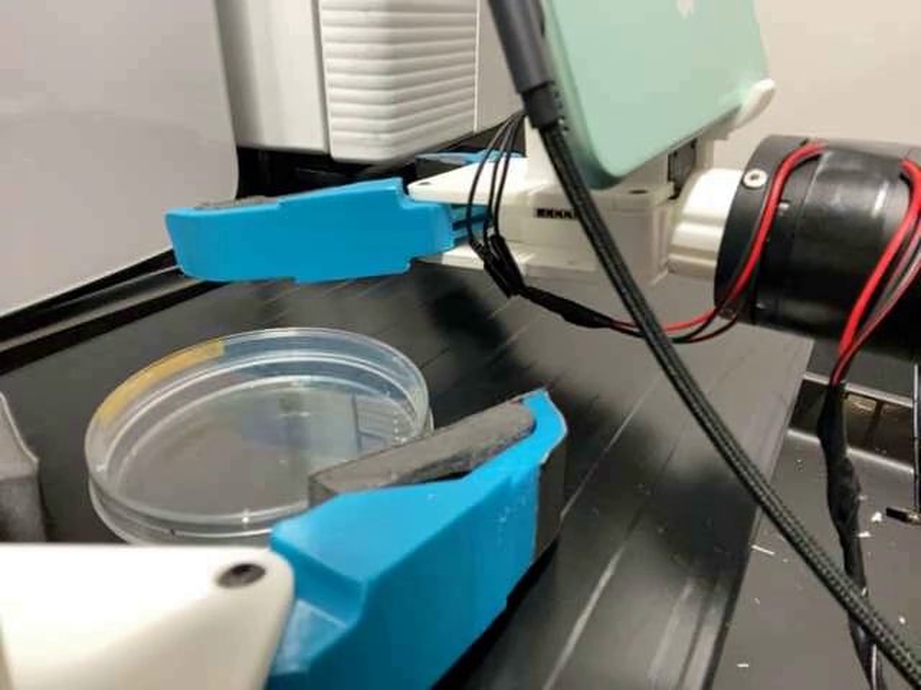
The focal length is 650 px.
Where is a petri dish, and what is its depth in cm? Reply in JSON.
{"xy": [218, 446], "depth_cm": 18.3}
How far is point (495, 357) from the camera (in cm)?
25.2
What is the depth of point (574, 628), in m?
0.143
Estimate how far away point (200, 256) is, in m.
0.236
